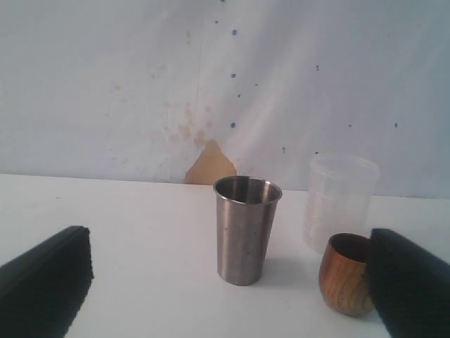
To be level with the tumbler at (x=247, y=229), the gripper must still advance 0.25 meters.
Measured against the claw, the tumbler at (x=247, y=229) lies right.
Relative to where the gripper currently aims, the wooden cup at (x=345, y=274) lies 0.13 meters to the right and 0.19 meters down.
Along the tool axis, the wooden cup at (x=345, y=274) sits beyond the tool tip by 0.22 meters.
